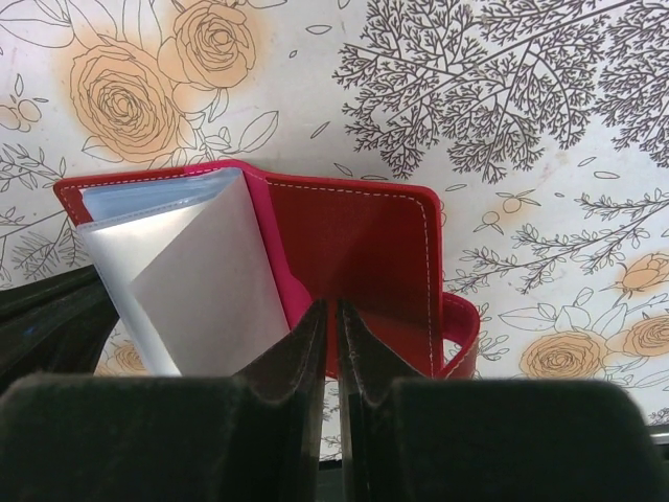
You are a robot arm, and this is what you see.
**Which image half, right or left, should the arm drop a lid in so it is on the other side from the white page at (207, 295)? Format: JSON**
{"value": "right"}

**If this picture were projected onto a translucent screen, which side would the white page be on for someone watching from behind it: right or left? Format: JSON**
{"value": "right"}

